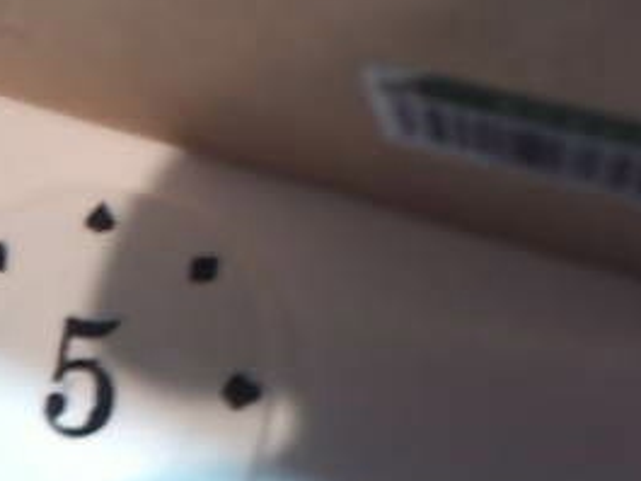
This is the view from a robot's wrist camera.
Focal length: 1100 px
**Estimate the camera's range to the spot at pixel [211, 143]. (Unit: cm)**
10.3 cm

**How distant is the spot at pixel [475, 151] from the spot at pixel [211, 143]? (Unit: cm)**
3.3 cm

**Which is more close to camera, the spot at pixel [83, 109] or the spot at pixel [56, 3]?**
the spot at pixel [56, 3]

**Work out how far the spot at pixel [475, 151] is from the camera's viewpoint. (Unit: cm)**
7.7 cm

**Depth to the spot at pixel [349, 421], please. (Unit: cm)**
10.3 cm

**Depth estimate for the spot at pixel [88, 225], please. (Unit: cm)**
10.9 cm

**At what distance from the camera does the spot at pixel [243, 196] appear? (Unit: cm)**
10.7 cm

